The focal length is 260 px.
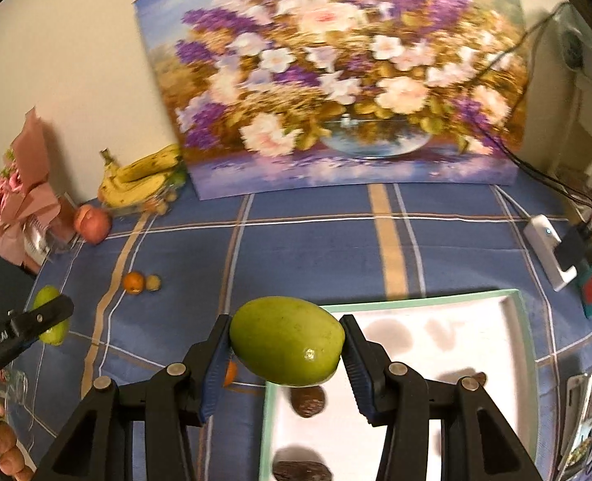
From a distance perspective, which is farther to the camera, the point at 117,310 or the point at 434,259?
the point at 117,310

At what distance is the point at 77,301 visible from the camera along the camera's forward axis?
34.9 cm

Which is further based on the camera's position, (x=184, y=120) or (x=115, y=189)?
(x=115, y=189)

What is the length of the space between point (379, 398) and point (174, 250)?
0.381m

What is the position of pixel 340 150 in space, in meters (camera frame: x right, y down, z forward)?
(0.067, -0.134, 0.359)

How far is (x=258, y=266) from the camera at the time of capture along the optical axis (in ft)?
1.074

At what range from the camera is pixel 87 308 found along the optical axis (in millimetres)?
334

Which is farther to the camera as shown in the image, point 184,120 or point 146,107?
point 146,107

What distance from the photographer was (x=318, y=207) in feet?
1.230

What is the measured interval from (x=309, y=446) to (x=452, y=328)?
19.8 cm

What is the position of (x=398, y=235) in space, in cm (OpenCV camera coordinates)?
(13.5, -0.8, 31.8)

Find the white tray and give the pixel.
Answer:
(524, 331)

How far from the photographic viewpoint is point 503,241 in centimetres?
28.5

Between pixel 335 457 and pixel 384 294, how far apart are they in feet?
0.608

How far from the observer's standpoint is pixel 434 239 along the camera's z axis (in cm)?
30.5

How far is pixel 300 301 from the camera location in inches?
4.25

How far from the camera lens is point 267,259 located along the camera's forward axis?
1.085 ft

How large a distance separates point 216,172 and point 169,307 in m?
0.227
